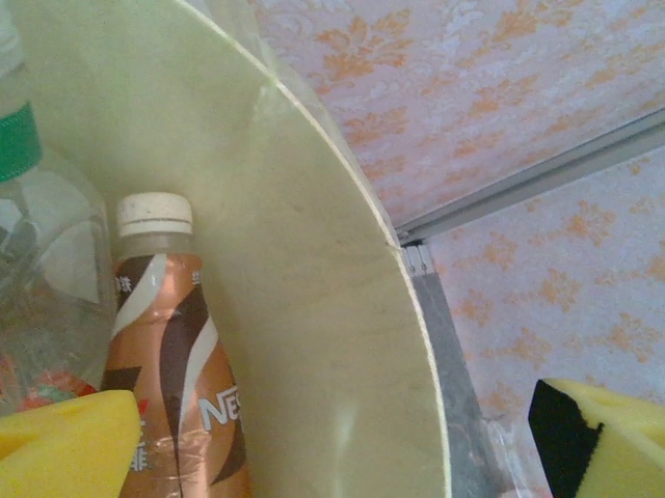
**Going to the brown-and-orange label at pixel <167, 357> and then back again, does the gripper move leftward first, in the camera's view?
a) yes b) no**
a) yes

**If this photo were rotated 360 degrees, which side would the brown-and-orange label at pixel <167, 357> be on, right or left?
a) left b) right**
a) left

